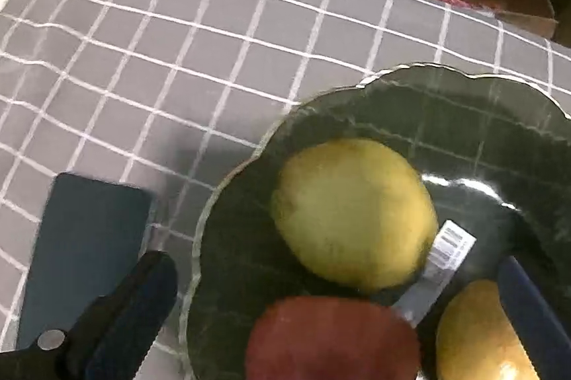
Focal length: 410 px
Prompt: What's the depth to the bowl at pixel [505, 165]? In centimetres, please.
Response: 23 centimetres.

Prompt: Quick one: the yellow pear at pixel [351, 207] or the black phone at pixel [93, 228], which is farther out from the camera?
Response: The black phone.

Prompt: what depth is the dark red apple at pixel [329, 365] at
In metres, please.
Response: 0.13 metres.

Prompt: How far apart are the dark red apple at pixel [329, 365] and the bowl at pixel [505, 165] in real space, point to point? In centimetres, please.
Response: 16 centimetres.

